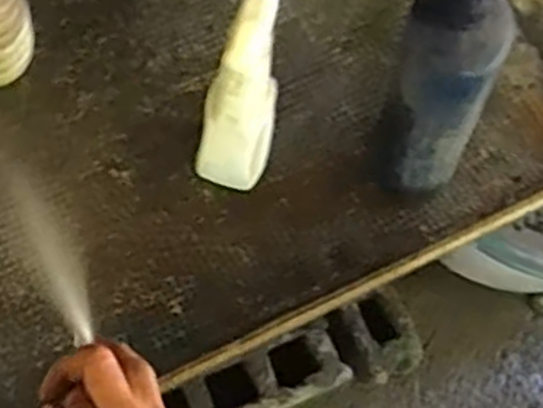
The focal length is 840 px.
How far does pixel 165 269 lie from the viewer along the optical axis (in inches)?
29.15

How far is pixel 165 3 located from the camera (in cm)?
85.4

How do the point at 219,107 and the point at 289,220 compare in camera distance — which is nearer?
the point at 219,107

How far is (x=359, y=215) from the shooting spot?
2.536ft

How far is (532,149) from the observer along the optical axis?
2.686 ft

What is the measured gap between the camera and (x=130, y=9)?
849mm

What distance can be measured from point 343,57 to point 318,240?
0.194 metres

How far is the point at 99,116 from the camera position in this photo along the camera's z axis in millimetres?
802

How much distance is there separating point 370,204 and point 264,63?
0.196m

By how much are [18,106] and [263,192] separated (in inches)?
9.87

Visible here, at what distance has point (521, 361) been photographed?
1.510 meters

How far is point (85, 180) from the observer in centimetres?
77.1

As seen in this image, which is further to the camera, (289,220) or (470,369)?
(470,369)

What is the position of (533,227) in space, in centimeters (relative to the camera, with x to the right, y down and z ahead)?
(42.2, 3.9, 140.4)

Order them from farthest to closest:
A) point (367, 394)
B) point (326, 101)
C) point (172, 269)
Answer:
1. point (367, 394)
2. point (326, 101)
3. point (172, 269)

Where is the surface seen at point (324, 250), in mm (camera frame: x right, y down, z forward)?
(47, 42, 760)

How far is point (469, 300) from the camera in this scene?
158.9 cm

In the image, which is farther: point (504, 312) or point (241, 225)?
point (504, 312)

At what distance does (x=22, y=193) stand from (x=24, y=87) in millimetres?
115

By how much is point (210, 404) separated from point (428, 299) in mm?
525

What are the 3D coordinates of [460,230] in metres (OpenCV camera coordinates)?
(0.159, 0.023, 0.730)

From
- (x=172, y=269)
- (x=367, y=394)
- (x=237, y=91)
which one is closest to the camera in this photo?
(x=237, y=91)

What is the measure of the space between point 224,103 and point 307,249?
17.0 centimetres
